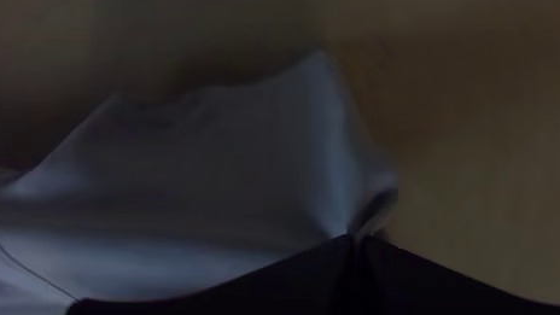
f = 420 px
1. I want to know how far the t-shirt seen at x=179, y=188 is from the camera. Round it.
0.19 m
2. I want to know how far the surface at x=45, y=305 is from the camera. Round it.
0.20 m
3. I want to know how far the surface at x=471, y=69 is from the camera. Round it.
0.20 m
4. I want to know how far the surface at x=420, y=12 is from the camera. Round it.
0.21 m
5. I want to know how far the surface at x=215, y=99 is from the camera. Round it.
0.21 m
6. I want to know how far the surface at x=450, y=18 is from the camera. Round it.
0.21 m
